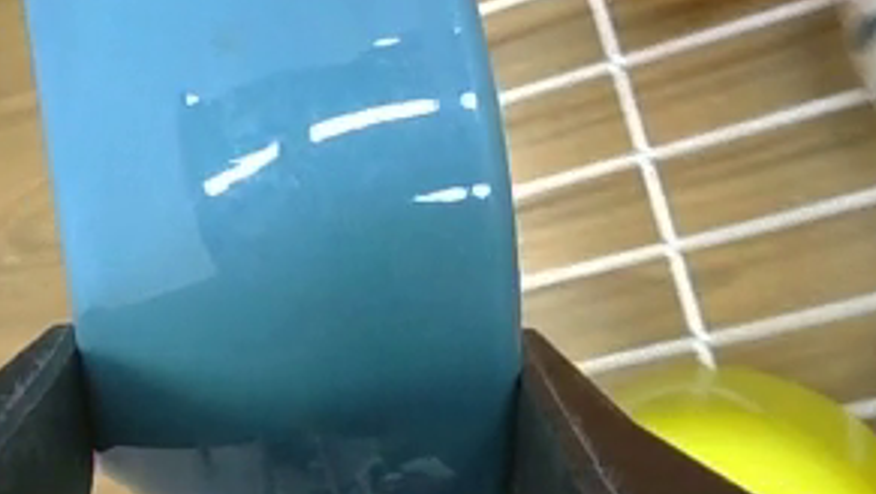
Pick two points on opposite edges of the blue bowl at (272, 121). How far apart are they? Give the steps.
Actual span ≈ 4.9 cm
Opposite edges: (57, 216), (503, 144)
Span in pixels = √((503 − 57)² + (216 − 144)²) = 452 px
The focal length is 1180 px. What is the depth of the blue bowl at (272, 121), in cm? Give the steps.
Distance from the camera = focal length × actual span / span in pixels = 1180 × 4.9 / 452 = 12.8 cm
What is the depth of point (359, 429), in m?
0.125
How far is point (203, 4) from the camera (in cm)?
12.2
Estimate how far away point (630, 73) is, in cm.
36.5
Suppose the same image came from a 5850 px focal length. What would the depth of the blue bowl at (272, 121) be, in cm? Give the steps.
Distance from the camera = focal length × actual span / span in pixels = 5850 × 4.9 / 452 = 63.4 cm
